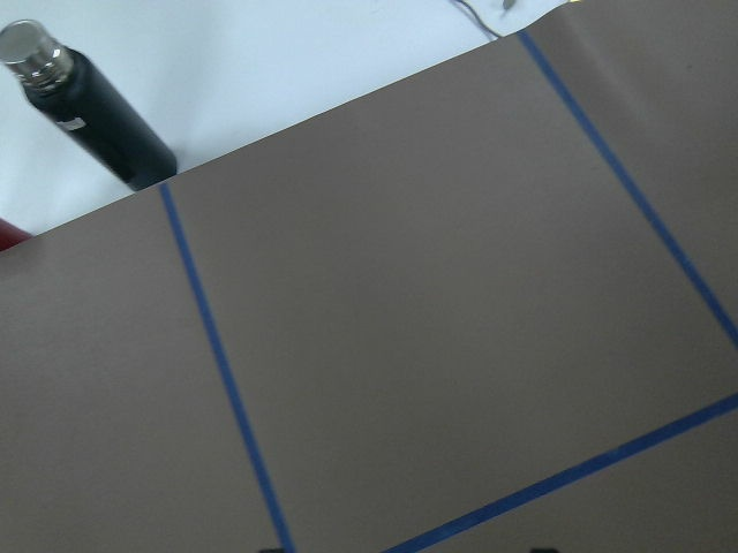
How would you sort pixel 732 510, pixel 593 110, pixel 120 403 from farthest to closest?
pixel 593 110 → pixel 120 403 → pixel 732 510

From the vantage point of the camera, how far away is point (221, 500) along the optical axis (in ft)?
1.435

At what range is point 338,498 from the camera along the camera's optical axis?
42.7 cm

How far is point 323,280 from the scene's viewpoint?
19.13 inches

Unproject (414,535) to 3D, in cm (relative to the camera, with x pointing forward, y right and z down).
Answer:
(41.3, 3.5, 19.7)

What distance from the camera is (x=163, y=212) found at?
0.527 metres

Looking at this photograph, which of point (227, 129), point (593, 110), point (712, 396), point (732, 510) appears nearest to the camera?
point (732, 510)

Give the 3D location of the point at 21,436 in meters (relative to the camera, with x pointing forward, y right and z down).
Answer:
(0.474, -0.310, 0.139)

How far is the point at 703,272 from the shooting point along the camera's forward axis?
447mm

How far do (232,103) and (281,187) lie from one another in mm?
226

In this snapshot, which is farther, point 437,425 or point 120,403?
point 120,403

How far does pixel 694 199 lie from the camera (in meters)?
0.468

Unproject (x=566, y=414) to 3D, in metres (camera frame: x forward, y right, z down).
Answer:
(0.426, 0.156, 0.107)

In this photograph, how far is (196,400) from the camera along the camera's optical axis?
0.465 m

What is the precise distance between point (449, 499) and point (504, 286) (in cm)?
18.1

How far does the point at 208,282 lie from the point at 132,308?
0.247ft

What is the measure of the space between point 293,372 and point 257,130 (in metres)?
0.335

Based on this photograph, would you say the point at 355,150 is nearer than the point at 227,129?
Yes

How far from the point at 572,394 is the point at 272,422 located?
247 mm

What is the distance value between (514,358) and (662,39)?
35.2 centimetres

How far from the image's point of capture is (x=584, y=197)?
48.1 cm

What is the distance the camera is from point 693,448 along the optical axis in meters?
0.405

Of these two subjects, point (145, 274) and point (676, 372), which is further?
point (145, 274)
